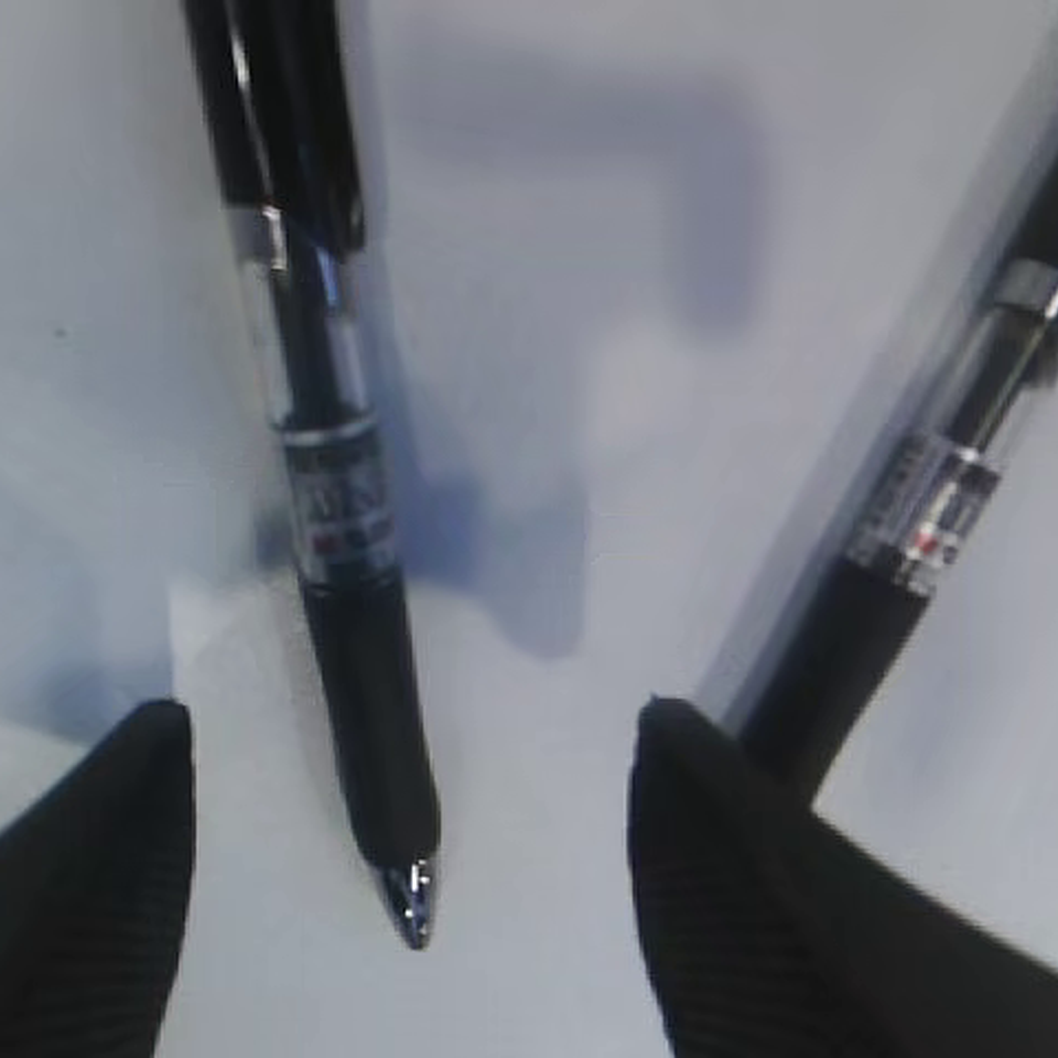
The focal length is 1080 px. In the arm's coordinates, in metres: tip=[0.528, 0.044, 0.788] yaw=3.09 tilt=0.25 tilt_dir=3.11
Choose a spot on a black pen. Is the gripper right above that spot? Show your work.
Black pen: at (926, 505)
Spot straight below the gripper: (396, 737)
Gap right in the image: about 0.070 m
Gap up in the image: about 0.023 m
Image right, in the arm's axes = (cos(yaw), sin(yaw)) = (cos(3.09), sin(3.09)) = (-0.999, 0.052)
Image up, in the arm's axes = (-sin(yaw), cos(yaw)) = (-0.052, -0.999)
Move = gap right * image right + gap up * image up = 0.070 * (-0.999, 0.052) + 0.023 * (-0.052, -0.999) = (-0.071, -0.019) m
Goal = tip + move = (0.528, 0.044) + (-0.071, -0.019) = (0.457, 0.025) m
Distance to move = sqrt((-0.071)^2 + (-0.019)^2) = 0.073 m
Lined up (within 0.02 m)? 0.073 >= 0.02, so no
